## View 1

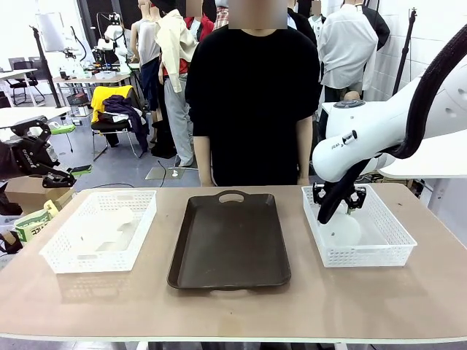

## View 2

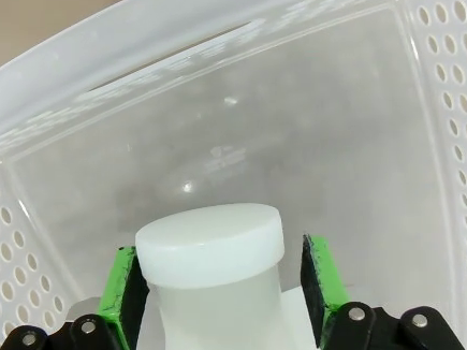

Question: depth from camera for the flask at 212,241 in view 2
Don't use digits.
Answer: One hundred seventeen millimetres.

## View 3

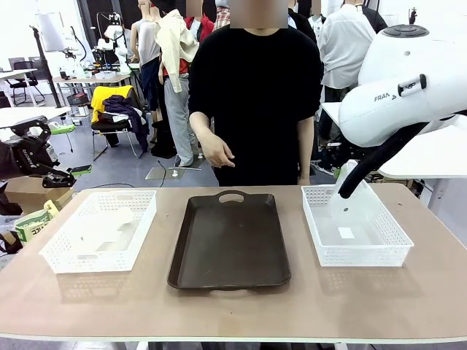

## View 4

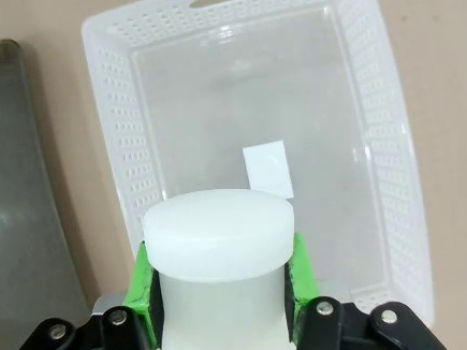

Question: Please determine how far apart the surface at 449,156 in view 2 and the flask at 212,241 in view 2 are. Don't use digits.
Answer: One hundred nineteen millimetres.

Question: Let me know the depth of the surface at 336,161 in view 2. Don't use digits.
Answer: One hundred sixty-four millimetres.

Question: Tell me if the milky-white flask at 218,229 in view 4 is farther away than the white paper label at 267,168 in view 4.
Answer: Nope.

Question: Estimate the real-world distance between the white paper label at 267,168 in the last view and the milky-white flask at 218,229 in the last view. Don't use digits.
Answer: Two hundred twenty-two millimetres.

